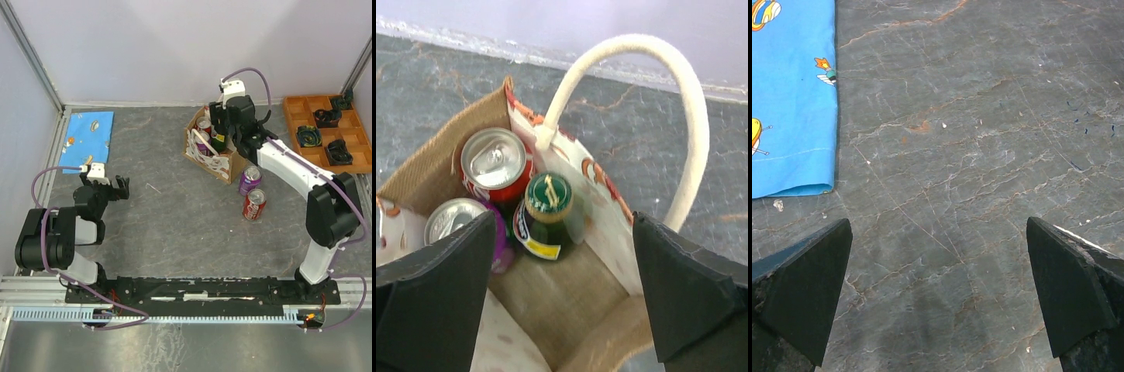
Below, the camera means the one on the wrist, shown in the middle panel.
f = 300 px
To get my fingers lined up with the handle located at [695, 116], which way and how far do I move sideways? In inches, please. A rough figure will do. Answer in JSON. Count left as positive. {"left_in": -2}
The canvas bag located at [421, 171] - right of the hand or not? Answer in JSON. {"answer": false}
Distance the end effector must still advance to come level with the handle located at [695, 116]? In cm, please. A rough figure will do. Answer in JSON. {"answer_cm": 3}
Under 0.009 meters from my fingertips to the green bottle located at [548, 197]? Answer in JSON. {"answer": false}
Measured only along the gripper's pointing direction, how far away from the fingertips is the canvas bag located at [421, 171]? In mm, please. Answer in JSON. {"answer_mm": 70}
